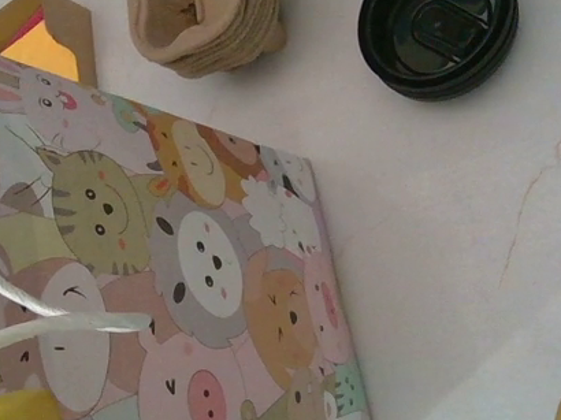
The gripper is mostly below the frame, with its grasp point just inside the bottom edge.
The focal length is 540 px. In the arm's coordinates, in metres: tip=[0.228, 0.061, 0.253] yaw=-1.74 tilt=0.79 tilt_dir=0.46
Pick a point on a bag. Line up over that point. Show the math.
Bag: at (70, 197)
Going straight down, the gripper lands at: (528, 339)
Error right in the image ≈ -0.125 m
Error up in the image ≈ 0.058 m
Image right, in the arm's axes = (cos(yaw), sin(yaw)) = (cos(-1.74), sin(-1.74)) = (-0.168, -0.986)
Image up, in the arm's axes = (-sin(yaw), cos(yaw)) = (0.986, -0.168)
Move = error right * image right + error up * image up = -0.125 * (-0.168, -0.986) + 0.058 * (0.986, -0.168) = (0.078, 0.114) m
Goal = tip + move = (0.228, 0.061) + (0.078, 0.114) = (0.306, 0.175) m
Length of the move = sqrt(0.078^2 + 0.114^2) = 0.138 m
Lined up before moving (within 0.02 m)? 0.138 >= 0.02, so no
